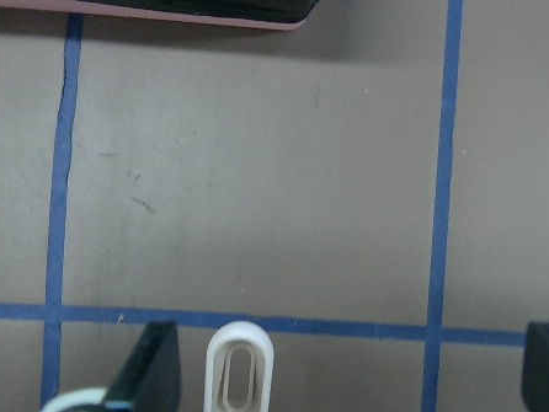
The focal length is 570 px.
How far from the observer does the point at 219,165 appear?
1.160ft

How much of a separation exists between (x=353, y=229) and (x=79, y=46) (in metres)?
0.204

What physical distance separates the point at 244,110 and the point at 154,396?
25.6cm

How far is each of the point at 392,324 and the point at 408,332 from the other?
0.011 m

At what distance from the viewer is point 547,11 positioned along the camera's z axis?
359 mm

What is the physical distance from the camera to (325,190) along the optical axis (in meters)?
0.352

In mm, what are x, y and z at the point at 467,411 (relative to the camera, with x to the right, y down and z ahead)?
(118, 126, 344)

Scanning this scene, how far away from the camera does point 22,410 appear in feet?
1.145

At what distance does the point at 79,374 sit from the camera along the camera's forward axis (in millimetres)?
349

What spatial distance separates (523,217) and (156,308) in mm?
234

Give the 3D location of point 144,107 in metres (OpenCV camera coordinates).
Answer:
(-0.080, -0.061, 0.356)

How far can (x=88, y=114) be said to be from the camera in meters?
0.356

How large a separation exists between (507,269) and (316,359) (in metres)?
0.131

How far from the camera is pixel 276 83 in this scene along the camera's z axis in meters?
0.356

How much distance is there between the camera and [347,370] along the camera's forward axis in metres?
0.347

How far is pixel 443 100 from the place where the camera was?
35.5cm

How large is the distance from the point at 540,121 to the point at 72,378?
0.331 metres

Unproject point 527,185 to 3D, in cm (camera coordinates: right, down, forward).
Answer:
(16.0, -1.3, 35.1)
